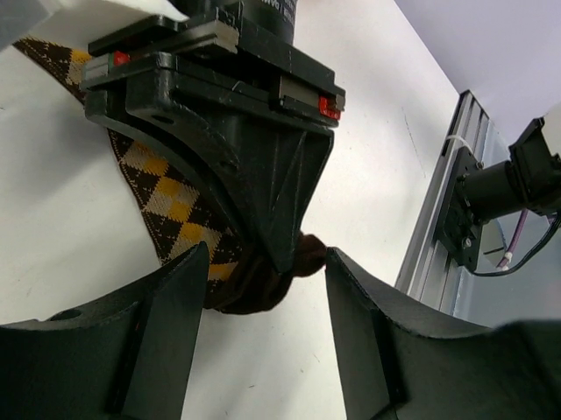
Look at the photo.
* **the checkered fabric located at x=180, y=219 from gripper fingertips:** 8 centimetres
